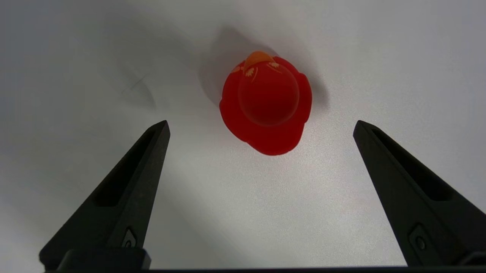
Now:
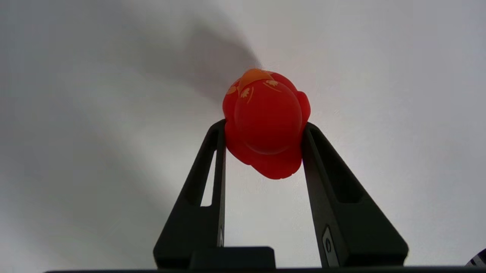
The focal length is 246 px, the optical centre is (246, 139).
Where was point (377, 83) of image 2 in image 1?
[408, 48]
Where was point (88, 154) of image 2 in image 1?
[79, 112]
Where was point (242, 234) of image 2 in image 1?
[248, 211]
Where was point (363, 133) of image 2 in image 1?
[387, 104]
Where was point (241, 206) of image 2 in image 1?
[249, 180]
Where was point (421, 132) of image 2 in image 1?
[449, 108]
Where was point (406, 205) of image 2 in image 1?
hidden
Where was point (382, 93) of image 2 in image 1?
[413, 61]
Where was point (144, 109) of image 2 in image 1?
[147, 61]
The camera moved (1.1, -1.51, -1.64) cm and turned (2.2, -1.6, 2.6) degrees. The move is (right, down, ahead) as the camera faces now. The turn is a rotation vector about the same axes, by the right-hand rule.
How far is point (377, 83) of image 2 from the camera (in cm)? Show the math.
Match in image 1: (408, 48)
Lens distortion: small
Without the rotation = (408, 48) rotated by (-2.2, 1.6, -2.6) degrees = (412, 50)
Parallax in x = 412 - 377 = 35 px
Pixels from centre = 412 - 246 = 166 px
Depth = (focal length · move right - pixels from centre · move ahead) / parallax = (246 · 1.1 - 166 · (-1.64)) / 35 = (270.6 - (-272.24)) / 35 = 542.84 / 35 = 15.5 cm
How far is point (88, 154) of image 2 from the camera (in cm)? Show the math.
Match in image 1: (79, 112)
Lens distortion: small
Without the rotation = (79, 112) rotated by (-2.2, 1.6, -2.6) degrees = (88, 129)
Parallax in y = 129 - 154 = -25 px
Pixels from centre = 129 - 139 = -10 px
Depth = (focal length · move down - pixels from centre · move ahead) / parallax = (246 · (-1.51) - (-10) · (-1.64)) / (-25) = (-371.46 - 16.4) / (-25) = -387.86 / (-25) = 15.5 cm
